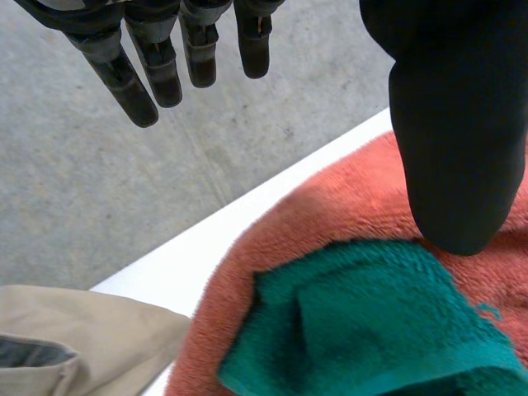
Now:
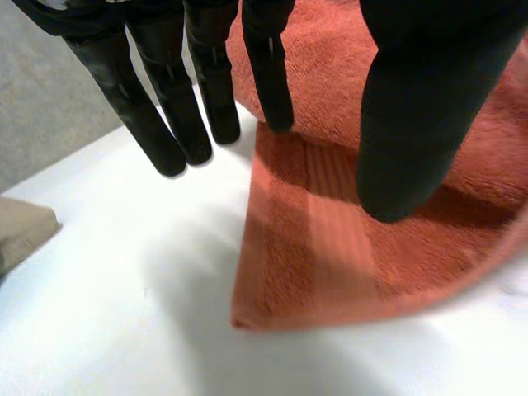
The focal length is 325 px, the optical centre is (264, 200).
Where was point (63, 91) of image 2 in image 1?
[168, 183]
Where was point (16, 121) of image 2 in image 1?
[128, 212]
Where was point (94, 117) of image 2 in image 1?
[191, 206]
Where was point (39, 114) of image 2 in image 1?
[146, 205]
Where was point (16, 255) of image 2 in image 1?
[157, 368]
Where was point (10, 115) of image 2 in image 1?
[123, 207]
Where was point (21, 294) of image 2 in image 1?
out of view
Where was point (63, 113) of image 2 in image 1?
[166, 203]
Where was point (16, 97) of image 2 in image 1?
[130, 191]
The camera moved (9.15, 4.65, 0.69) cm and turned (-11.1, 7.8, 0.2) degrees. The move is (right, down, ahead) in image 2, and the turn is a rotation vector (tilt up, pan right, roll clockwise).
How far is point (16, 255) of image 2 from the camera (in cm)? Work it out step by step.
Match in image 1: (157, 368)
Lens distortion: small
With the camera's turn undone = (157, 368) rotated by (11.1, -7.8, -0.2) degrees = (116, 302)
Shift in x = 116 − 16 = 100 px
Pixels from centre = 116 − 264 = -148 px
Depth = (focal length × move right − pixels from centre × move ahead) / shift = (325 × 9.15 − (-148) × 0.69) / 100 = (2973.75 − (-102.12)) / 100 = 3075.87 / 100 = 30.8 cm
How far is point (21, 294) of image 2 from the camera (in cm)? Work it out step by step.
Match in image 1: out of view, so can't triangulate
Depth by eye ≈ 27.1 cm
